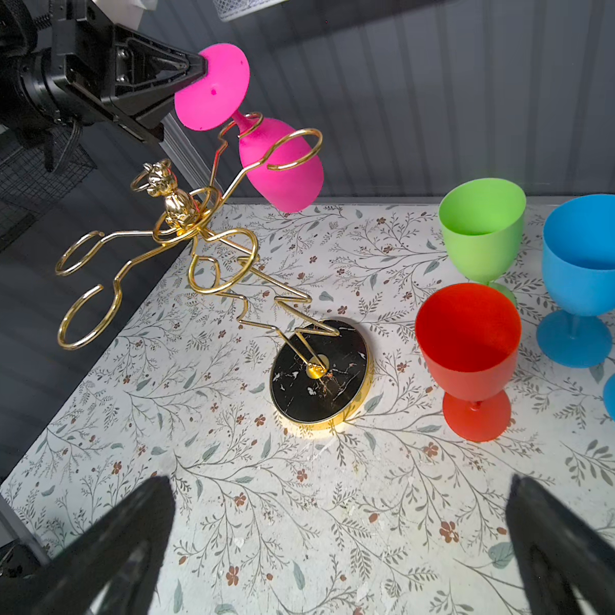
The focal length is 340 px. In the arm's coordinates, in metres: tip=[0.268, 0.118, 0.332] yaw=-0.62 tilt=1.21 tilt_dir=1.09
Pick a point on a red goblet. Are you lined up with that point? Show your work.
Red goblet: at (469, 325)
Going straight down, the gripper lands at: (451, 583)
Offset right in the image ≈ 0.067 m
Offset up in the image ≈ 0.175 m
Image right, in the arm's axes = (cos(yaw), sin(yaw)) = (cos(-0.62), sin(-0.62)) = (0.814, -0.581)
Image up, in the arm's axes = (-sin(yaw), cos(yaw)) = (0.581, 0.814)
Move = offset right · image right + offset up · image up = 0.067 · (0.814, -0.581) + 0.175 · (0.581, 0.814) = (0.156, 0.104) m
Goal = tip + move = (0.268, 0.118) + (0.156, 0.104) = (0.424, 0.222) m
Distance to move = √(0.156² + 0.104²) = 0.187 m
Lined up (within 0.02 m)? 0.187 ≥ 0.02, so no
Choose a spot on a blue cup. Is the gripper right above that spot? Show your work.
Blue cup: at (602, 231)
Going straight down, the gripper lands at: (451, 583)
Offset right in the image ≈ 0.203 m
Offset up in the image ≈ 0.231 m
Image right, in the arm's axes = (cos(yaw), sin(yaw)) = (cos(-0.62), sin(-0.62)) = (0.814, -0.581)
Image up, in the arm's axes = (-sin(yaw), cos(yaw)) = (0.581, 0.814)
Move = offset right · image right + offset up · image up = 0.203 · (0.814, -0.581) + 0.231 · (0.581, 0.814) = (0.299, 0.070) m
Goal = tip + move = (0.268, 0.118) + (0.299, 0.070) = (0.567, 0.188) m
Distance to move = √(0.299² + 0.070²) = 0.307 m
Lined up (within 0.02 m)? 0.307 ≥ 0.02, so no
